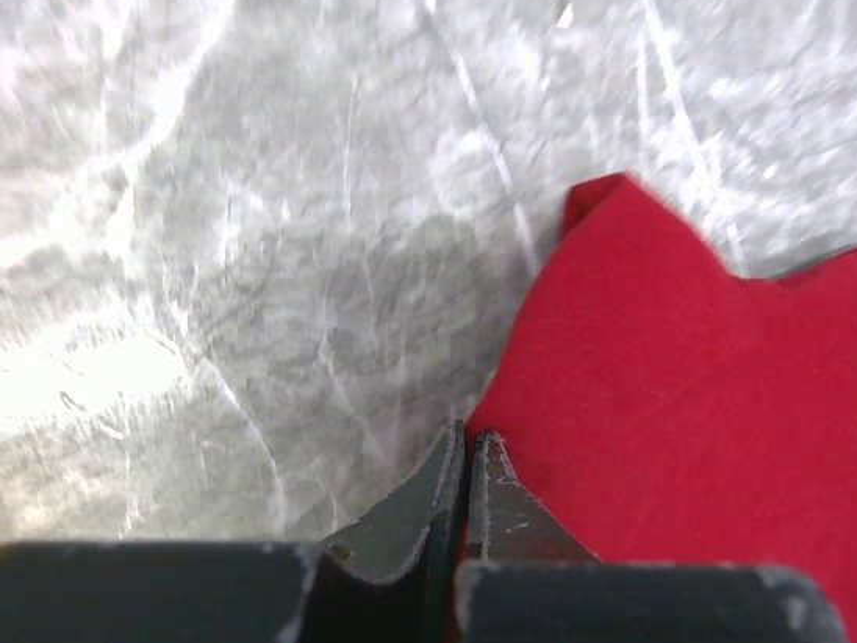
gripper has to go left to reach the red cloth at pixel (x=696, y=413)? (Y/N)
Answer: N
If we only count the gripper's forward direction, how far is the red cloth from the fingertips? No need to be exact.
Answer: 7 centimeters
